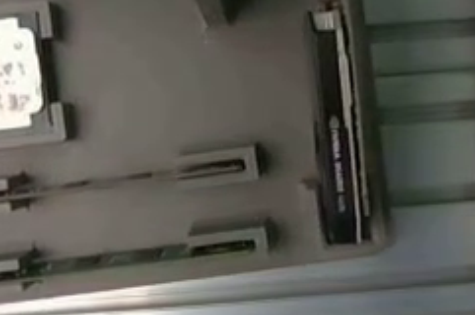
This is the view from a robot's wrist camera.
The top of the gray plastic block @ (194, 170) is 0.030 metres above the table.
